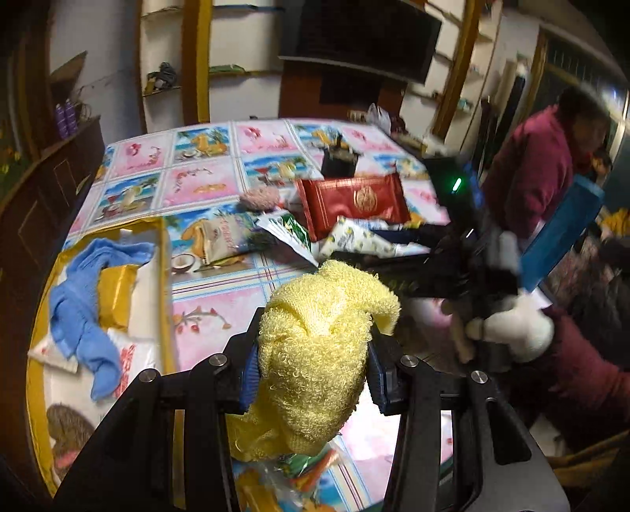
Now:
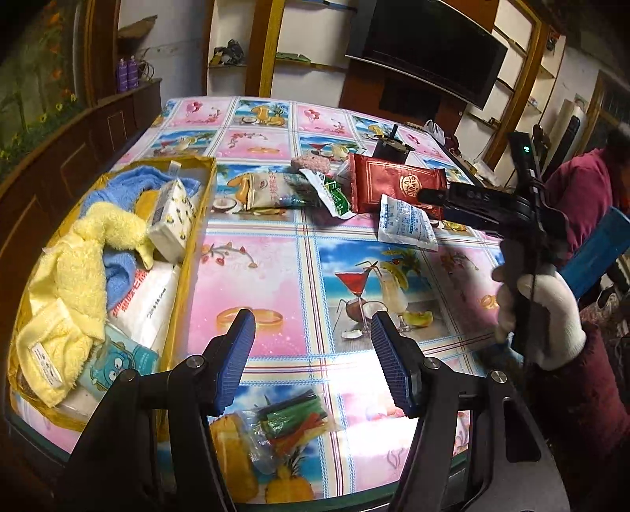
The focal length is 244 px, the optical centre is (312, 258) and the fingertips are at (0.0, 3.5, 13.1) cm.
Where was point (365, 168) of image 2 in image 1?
[316, 193]
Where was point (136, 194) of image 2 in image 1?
[96, 276]
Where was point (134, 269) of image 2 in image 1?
[117, 356]
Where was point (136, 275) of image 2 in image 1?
[122, 357]
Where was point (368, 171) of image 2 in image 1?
[319, 196]
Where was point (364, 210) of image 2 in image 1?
[323, 236]
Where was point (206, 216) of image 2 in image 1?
[169, 281]
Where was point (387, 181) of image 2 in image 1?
[341, 201]
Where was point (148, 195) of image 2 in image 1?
[107, 273]
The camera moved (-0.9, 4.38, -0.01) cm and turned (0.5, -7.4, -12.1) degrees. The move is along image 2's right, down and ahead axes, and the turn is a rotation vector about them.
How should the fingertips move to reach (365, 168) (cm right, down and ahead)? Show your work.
Match in image 1: (316, 193)
Lens distortion: too large to triangulate
Estimated depth ~ 29.4 cm
Right of the camera ~ 6.9 cm
Down from the camera ~ -11.6 cm
Offset = (right, down, depth) - fingertips = (6.9, -11.6, 29.4) - (0.0, 3.5, 13.1) = (6.9, -15.1, 16.3) cm
Would closing now pinch that exact spot? no
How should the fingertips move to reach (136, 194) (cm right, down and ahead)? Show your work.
Match in image 1: (96, 276)
Lens distortion: too large to triangulate
Estimated depth ~ 20.2 cm
Right of the camera ~ -18.6 cm
Down from the camera ~ -6.8 cm
Offset = (right, down, depth) - fingertips = (-18.6, -6.8, 20.2) - (0.0, 3.5, 13.1) = (-18.6, -10.3, 7.1) cm
Would closing now pinch that exact spot? no
